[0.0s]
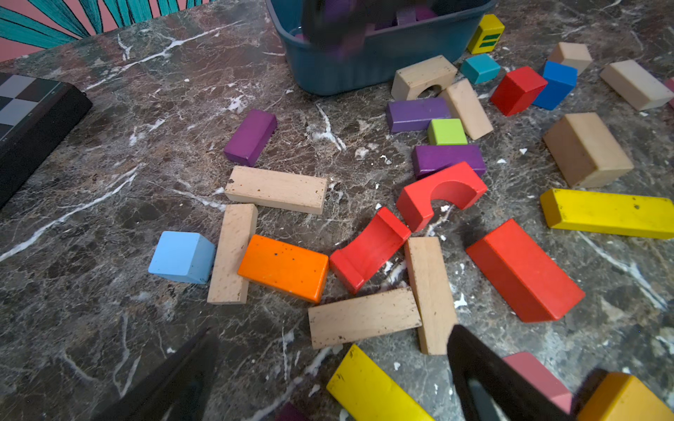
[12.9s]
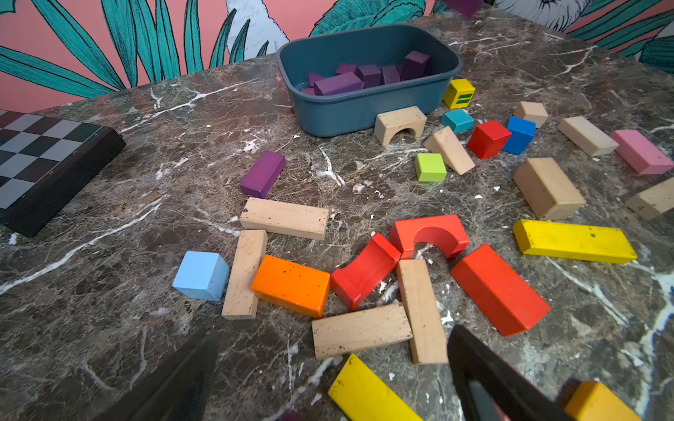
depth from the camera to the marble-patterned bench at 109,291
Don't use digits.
twenty-two centimetres
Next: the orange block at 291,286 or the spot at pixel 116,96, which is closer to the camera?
the orange block at 291,286
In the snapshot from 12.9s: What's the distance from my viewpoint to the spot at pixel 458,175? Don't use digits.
twenty-nine centimetres
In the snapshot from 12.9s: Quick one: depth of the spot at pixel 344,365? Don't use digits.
seventeen centimetres
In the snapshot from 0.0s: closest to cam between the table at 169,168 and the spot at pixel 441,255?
the spot at pixel 441,255
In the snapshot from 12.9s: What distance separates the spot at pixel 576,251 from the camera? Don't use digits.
twenty-two centimetres
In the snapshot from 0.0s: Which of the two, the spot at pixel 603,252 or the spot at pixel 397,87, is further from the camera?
the spot at pixel 397,87
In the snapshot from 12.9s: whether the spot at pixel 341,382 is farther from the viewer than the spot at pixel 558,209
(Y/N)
N
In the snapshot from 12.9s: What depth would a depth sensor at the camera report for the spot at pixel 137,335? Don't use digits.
twenty centimetres
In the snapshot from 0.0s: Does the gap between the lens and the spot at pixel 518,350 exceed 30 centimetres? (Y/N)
N
